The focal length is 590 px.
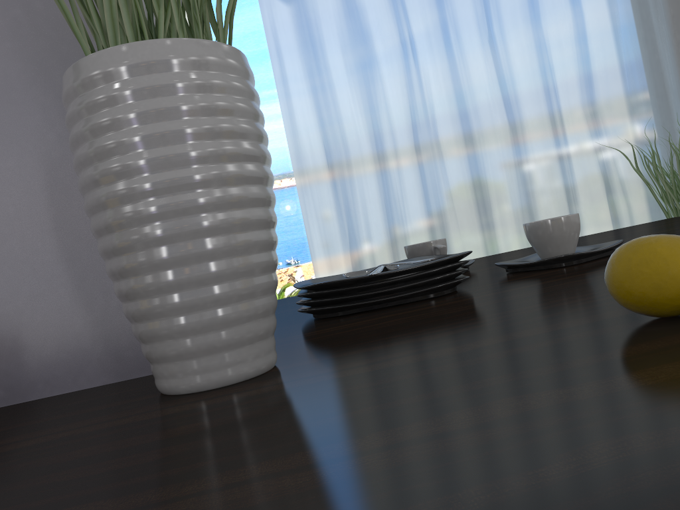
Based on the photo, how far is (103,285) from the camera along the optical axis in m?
0.56

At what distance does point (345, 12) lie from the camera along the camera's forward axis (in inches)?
139

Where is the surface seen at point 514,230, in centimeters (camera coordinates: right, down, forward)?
(107, -15, 362)

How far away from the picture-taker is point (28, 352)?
553 millimetres

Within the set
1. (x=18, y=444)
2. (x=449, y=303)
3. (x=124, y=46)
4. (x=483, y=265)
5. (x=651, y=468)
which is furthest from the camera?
(x=483, y=265)

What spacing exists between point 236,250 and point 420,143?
3.30m

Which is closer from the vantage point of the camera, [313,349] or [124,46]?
[124,46]

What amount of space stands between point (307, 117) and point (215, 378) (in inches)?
127

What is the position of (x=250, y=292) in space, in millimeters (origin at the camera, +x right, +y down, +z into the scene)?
(-65, 27, 427)

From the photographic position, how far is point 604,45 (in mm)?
3718

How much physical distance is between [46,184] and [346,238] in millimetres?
2979

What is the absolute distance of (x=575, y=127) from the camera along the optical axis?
369cm

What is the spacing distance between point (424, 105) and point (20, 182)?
3.28 m

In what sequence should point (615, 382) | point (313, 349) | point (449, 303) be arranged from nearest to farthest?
point (615, 382) < point (313, 349) < point (449, 303)

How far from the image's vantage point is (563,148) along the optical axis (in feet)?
12.1

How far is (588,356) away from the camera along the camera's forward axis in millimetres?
306

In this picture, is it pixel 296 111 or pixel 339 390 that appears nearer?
pixel 339 390

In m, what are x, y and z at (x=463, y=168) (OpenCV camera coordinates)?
(0.75, -0.53, 3.58)

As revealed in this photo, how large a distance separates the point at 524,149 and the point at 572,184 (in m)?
0.38

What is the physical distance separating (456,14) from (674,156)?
1.64m

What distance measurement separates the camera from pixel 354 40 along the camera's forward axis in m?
3.55

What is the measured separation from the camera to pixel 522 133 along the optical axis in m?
3.69

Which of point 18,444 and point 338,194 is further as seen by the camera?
point 338,194
